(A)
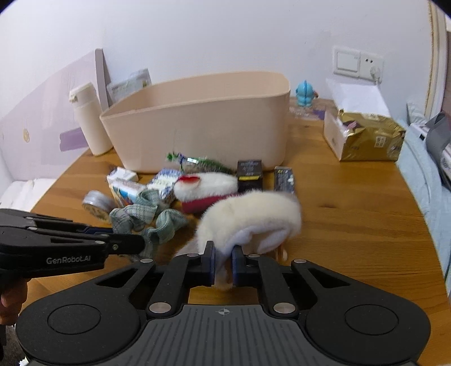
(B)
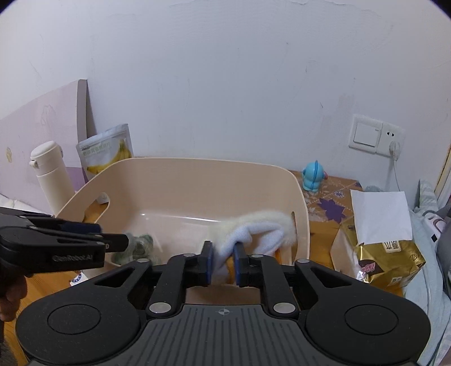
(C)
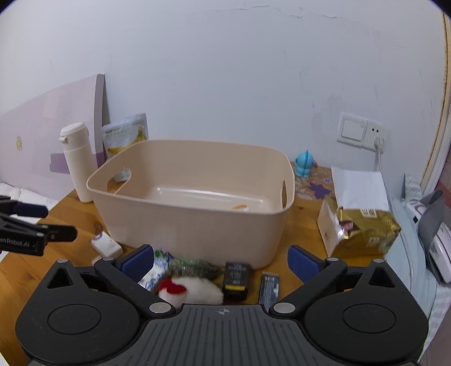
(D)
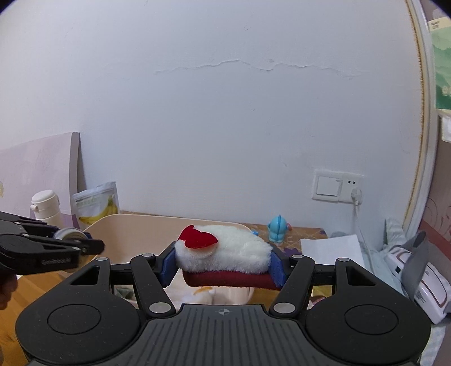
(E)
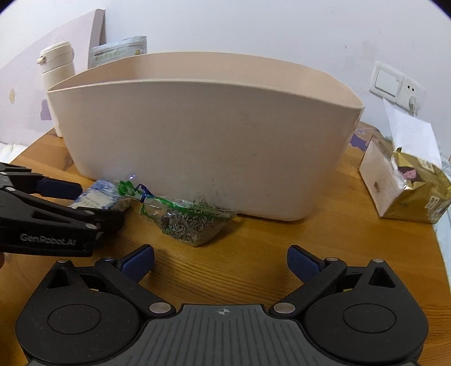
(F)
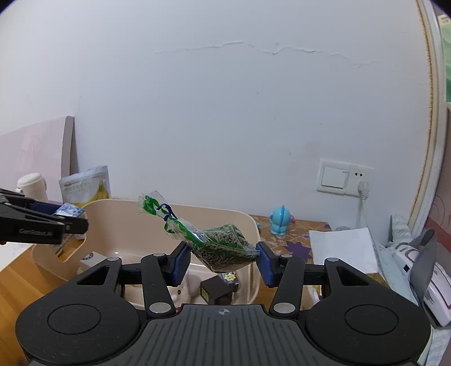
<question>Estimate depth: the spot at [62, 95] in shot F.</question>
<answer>53.0 cm.</answer>
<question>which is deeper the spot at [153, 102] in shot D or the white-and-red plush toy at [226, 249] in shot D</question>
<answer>The spot at [153, 102] in shot D.</answer>
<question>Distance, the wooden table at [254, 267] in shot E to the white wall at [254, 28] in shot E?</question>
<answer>51.3 cm.</answer>
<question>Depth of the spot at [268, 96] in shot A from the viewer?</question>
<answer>21.4 cm.</answer>
